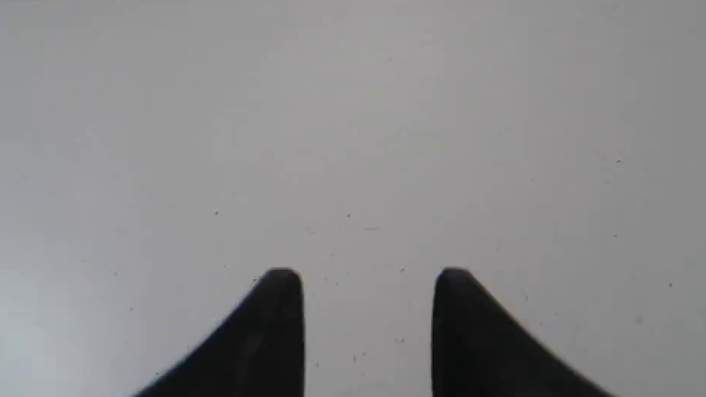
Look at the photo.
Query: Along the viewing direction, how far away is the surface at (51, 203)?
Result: 358 millimeters
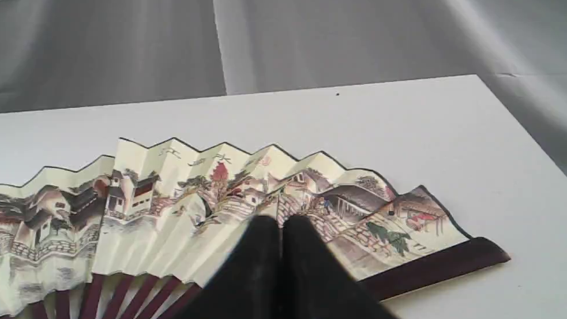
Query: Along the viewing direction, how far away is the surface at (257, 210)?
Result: 452 millimeters
